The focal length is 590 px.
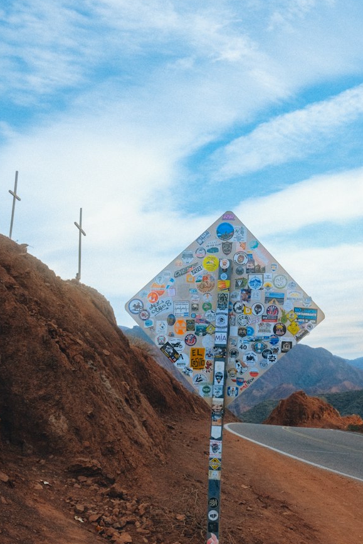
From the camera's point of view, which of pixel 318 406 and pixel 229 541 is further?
pixel 318 406

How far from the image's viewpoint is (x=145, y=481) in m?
7.93

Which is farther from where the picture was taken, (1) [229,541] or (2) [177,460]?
(2) [177,460]

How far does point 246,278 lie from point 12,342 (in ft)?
11.7

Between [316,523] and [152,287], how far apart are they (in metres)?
4.51

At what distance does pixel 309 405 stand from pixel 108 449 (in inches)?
1681

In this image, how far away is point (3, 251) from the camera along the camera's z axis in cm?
1005

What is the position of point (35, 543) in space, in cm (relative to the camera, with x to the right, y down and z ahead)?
(-121, 226, 484)

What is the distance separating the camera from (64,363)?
8.17 m

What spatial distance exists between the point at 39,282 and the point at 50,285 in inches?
60.0

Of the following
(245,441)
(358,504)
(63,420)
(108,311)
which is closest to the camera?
(63,420)

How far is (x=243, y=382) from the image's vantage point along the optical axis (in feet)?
17.5

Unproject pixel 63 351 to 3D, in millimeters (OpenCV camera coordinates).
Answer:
(-1703, 1159, 8647)

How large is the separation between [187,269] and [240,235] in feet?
1.98

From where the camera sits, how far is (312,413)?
47325 mm

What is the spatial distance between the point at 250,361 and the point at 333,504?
16.1 ft

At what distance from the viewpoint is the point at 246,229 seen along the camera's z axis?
18.7 ft

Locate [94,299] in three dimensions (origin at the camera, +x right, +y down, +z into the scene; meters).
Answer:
(-3.21, 1.06, 22.51)

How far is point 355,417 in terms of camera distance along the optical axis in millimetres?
52656

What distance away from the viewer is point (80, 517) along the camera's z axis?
594cm

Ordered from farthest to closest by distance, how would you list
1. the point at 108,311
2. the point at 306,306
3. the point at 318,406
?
the point at 318,406 > the point at 108,311 > the point at 306,306

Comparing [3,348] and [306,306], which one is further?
[3,348]

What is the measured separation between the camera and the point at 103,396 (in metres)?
8.74
